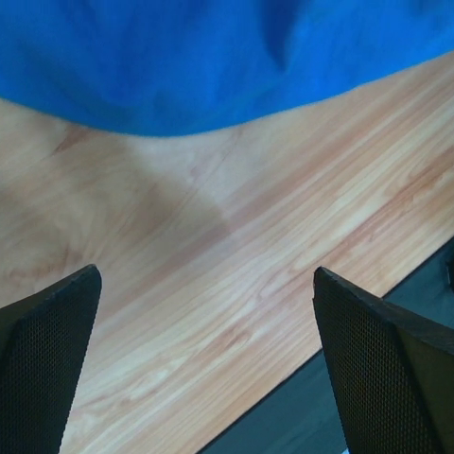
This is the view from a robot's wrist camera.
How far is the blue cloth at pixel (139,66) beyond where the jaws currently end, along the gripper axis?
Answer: 5.3 cm
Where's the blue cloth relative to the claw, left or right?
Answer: left
